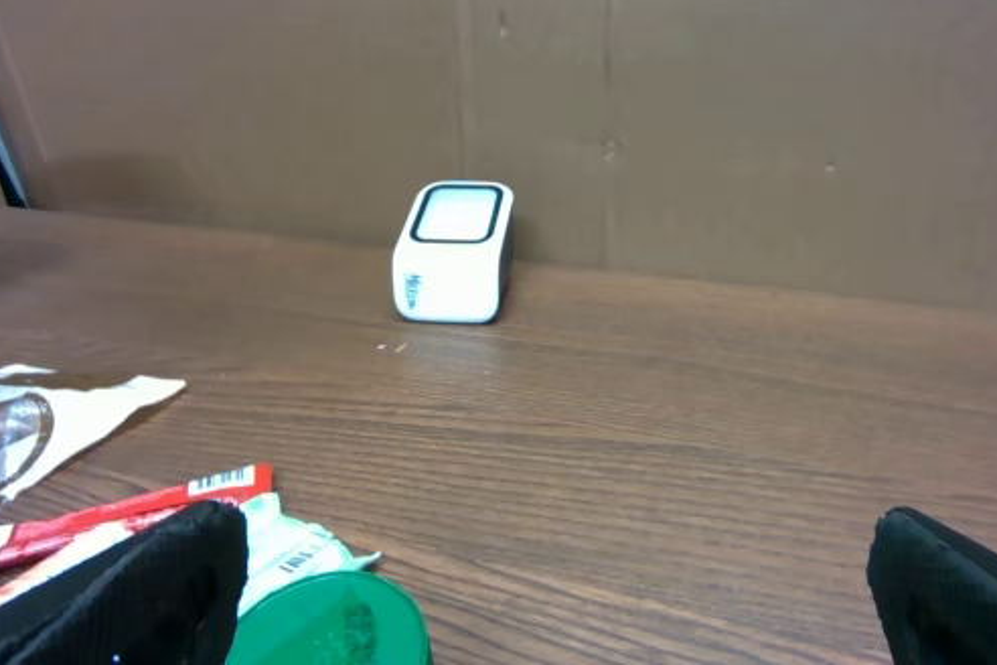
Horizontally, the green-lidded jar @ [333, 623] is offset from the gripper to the left.
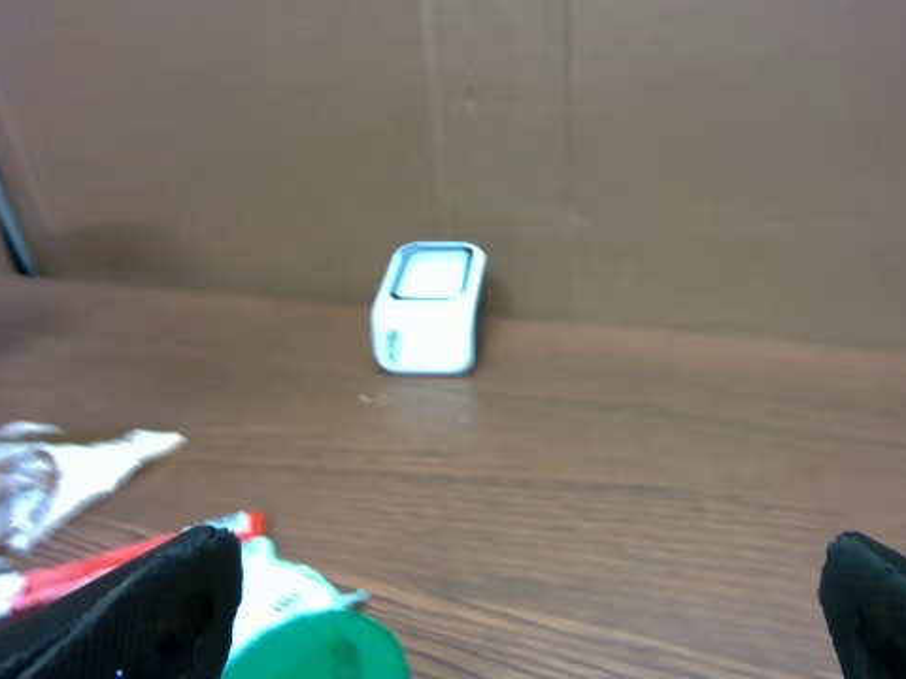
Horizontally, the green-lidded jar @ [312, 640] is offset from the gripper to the left.
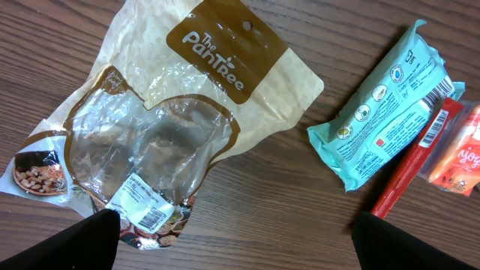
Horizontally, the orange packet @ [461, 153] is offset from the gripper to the right.
